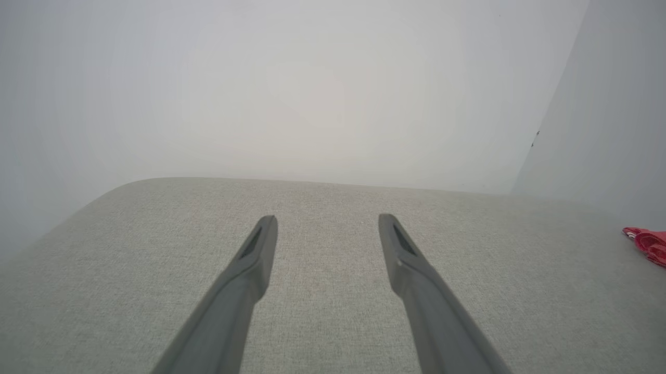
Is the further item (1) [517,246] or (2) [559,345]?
(1) [517,246]

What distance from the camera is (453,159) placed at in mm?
708

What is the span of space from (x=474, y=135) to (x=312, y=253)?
60.1 centimetres

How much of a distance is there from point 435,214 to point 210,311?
1.357 ft

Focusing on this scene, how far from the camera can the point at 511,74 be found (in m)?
0.62

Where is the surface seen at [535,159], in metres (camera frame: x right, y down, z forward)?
(0.615, -0.120, 0.752)

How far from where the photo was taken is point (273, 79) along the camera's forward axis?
0.57 m

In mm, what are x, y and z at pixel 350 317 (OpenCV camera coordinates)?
(17, 115, 244)

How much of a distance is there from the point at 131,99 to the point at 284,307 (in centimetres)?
61.3

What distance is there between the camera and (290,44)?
0.55 metres

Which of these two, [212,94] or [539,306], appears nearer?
[539,306]

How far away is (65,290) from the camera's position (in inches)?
9.62

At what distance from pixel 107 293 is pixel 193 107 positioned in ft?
1.53

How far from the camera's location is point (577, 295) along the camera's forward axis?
289 mm

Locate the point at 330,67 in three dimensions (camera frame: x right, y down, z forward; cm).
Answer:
(-0.7, -30.0, 57.4)

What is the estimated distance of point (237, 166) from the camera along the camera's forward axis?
651 mm

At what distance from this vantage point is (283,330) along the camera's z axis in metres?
0.23

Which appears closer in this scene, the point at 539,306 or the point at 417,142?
the point at 539,306

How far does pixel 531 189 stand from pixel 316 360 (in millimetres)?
856

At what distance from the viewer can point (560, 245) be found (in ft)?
1.22

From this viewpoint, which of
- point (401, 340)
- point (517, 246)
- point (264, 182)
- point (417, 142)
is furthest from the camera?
point (417, 142)

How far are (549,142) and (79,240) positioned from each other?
1.06 metres

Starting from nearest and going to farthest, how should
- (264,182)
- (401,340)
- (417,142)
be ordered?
1. (401,340)
2. (264,182)
3. (417,142)
